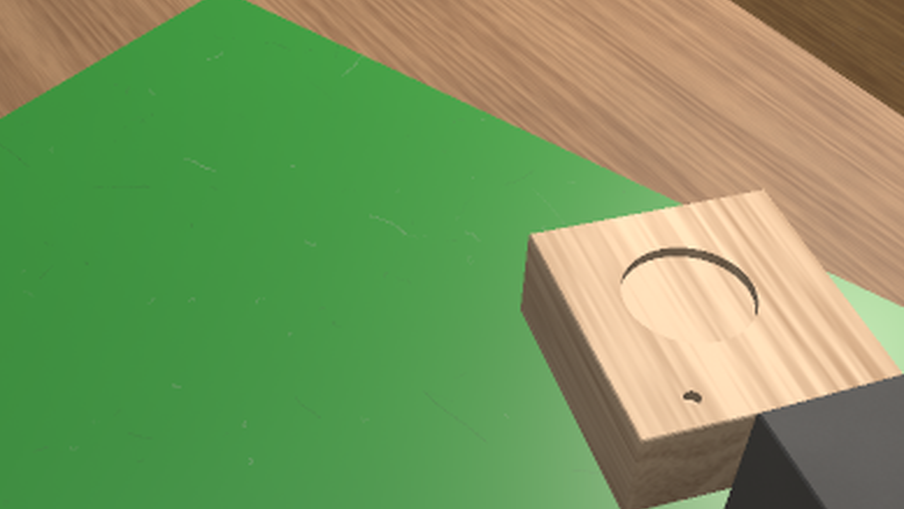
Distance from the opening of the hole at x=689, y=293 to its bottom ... 4 millimeters
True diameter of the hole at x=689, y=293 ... 39 millimeters
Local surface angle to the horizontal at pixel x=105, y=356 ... 0 degrees
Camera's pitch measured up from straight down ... 48 degrees
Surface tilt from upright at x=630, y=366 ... 90 degrees
